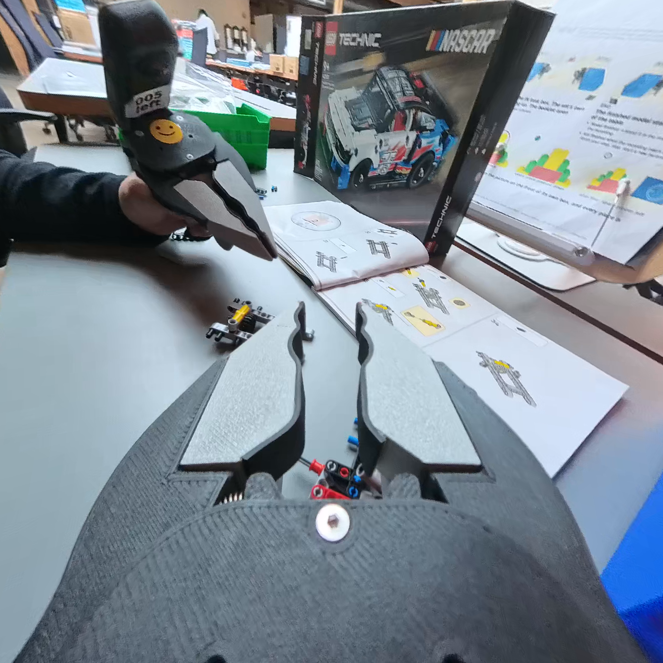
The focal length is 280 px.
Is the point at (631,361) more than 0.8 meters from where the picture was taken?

No.

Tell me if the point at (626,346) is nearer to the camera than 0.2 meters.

No.

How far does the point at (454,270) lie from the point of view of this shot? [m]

Approx. 0.417 meters.

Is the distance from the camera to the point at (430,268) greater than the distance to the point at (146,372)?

Yes.

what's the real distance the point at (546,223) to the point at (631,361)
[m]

Approx. 0.192 meters.

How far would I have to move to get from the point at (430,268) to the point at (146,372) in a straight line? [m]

Approx. 0.364 meters.

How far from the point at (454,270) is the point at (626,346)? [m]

Approx. 0.217 meters.

